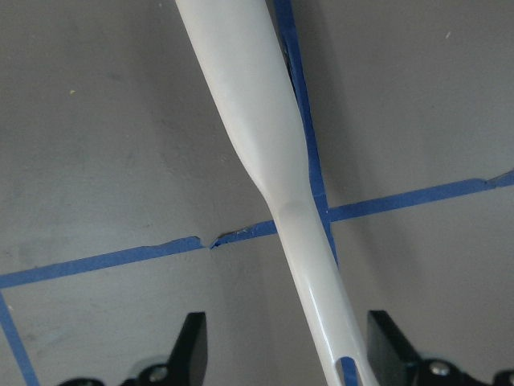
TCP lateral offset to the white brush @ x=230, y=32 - Left: 0.025 metres.
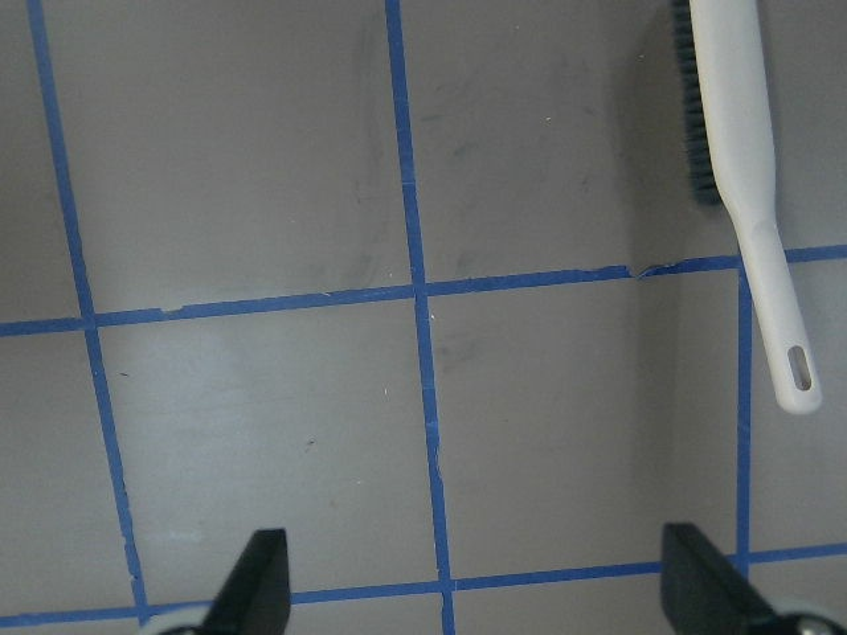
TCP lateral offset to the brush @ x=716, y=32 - Right: 0.162 metres.
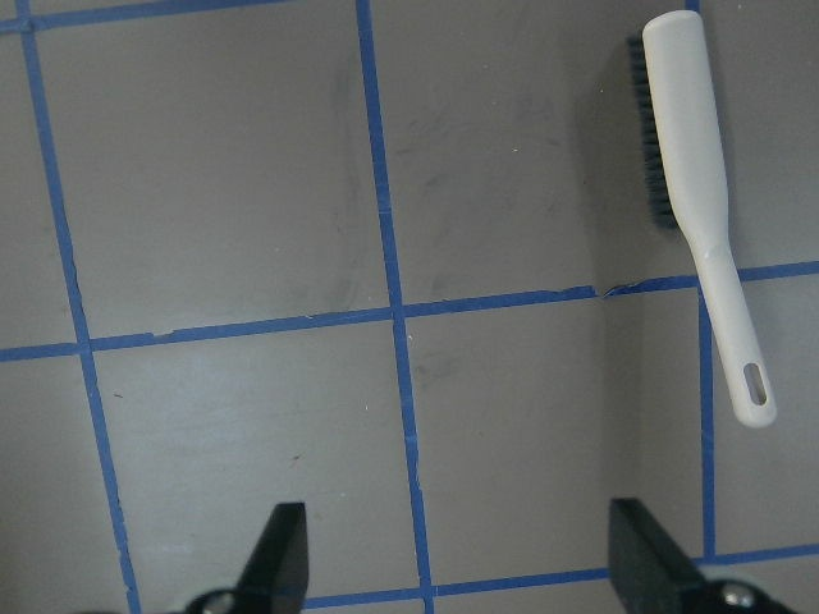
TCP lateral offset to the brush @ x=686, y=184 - Right: 0.166 metres.
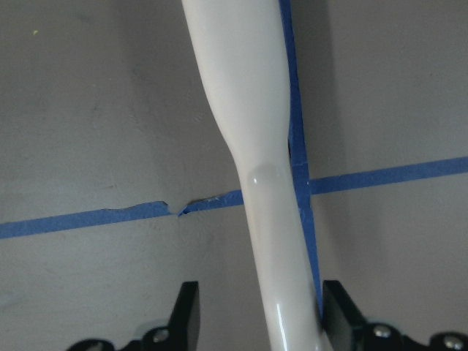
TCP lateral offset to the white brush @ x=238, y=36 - Left: 0.011 metres.
